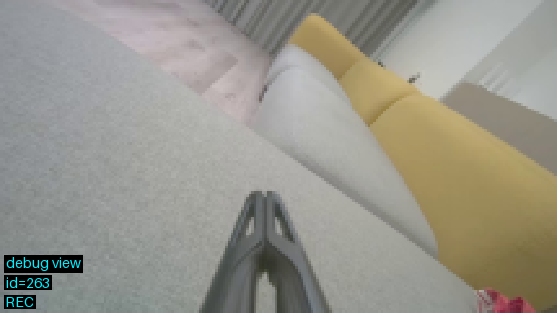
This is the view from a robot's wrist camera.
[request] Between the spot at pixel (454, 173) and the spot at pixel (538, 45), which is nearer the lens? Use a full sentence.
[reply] Comparing the spot at pixel (538, 45) with the spot at pixel (454, 173), the nearer to the camera is the spot at pixel (454, 173).
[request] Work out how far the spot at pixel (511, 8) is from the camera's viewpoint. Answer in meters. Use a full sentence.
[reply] The distance between the lens and the spot at pixel (511, 8) is 1.76 meters.
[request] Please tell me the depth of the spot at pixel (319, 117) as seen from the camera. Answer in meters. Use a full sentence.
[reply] The distance from the camera to the spot at pixel (319, 117) is 0.84 meters.
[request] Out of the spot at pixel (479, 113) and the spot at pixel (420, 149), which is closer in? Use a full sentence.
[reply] For the spot at pixel (479, 113) versus the spot at pixel (420, 149), closer to the camera is the spot at pixel (420, 149).
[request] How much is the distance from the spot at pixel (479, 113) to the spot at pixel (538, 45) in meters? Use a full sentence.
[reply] The distance separating the spot at pixel (479, 113) and the spot at pixel (538, 45) is roughly 0.64 meters.
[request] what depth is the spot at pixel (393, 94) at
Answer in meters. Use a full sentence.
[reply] The camera sees the spot at pixel (393, 94) at a depth of 1.69 meters.
